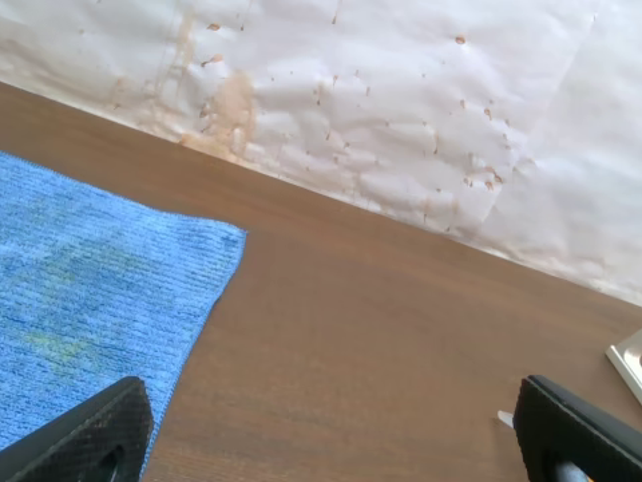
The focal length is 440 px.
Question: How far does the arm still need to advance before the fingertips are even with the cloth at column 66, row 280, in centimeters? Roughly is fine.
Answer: 19cm

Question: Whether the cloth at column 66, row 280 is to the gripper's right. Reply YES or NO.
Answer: NO

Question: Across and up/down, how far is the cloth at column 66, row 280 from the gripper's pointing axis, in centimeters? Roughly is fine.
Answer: 20cm to the left, 9cm down

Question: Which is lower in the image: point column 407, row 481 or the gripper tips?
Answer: point column 407, row 481

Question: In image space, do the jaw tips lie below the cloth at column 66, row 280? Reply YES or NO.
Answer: YES

